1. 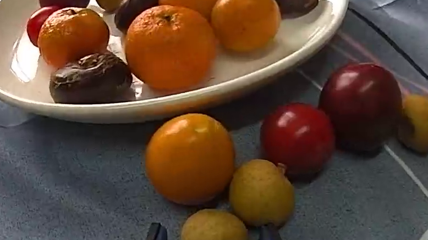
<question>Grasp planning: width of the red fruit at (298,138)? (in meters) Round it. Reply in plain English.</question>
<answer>For the red fruit at (298,138), the width is 0.03 m.</answer>
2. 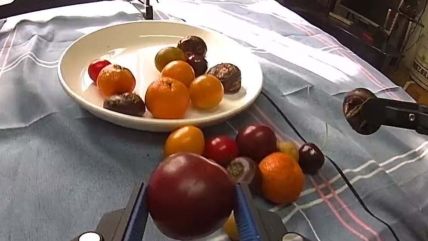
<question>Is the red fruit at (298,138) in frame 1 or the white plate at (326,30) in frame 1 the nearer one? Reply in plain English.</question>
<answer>Of the white plate at (326,30) in frame 1 and the red fruit at (298,138) in frame 1, the one nearer the lens is the red fruit.</answer>
